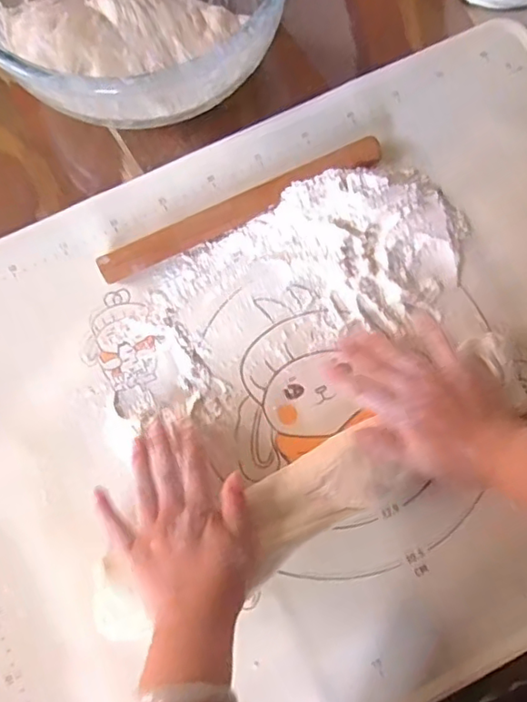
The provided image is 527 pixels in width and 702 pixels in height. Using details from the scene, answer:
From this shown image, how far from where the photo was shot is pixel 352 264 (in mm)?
506

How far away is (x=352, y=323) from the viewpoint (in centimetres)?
50.0

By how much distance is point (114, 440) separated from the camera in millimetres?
480

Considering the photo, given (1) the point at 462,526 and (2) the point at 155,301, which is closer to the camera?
(1) the point at 462,526

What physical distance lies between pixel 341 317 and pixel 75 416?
0.241 m

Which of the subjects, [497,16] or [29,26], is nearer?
[29,26]

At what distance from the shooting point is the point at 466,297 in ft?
1.660

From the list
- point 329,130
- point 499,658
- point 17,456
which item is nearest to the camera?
point 499,658

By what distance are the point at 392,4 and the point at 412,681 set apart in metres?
0.621

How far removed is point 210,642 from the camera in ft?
1.198

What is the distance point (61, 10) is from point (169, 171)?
16.8cm

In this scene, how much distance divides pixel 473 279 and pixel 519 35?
0.259 meters

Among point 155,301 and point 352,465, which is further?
point 155,301

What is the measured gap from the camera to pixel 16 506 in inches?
18.53

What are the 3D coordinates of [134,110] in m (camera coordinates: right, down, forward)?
(-0.110, -0.205, 0.491)

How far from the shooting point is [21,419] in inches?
19.07

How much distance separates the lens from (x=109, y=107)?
0.486m

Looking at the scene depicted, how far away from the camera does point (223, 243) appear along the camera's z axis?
0.519 meters

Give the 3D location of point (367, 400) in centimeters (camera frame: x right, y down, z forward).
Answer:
(8.0, 3.9, 44.5)

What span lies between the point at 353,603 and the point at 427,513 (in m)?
0.091

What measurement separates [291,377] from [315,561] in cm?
15.0

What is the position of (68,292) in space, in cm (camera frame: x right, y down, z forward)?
(-17.3, -5.2, 51.3)

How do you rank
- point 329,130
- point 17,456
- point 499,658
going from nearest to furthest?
point 499,658 → point 17,456 → point 329,130
